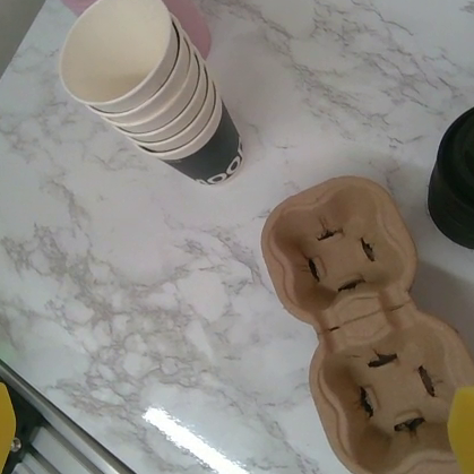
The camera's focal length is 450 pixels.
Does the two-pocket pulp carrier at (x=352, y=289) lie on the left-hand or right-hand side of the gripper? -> right
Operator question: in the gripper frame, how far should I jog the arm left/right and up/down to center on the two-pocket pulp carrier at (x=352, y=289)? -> 0.094 metres to the right / 0.111 metres down
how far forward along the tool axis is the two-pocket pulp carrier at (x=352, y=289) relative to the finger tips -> approx. 0.230 metres
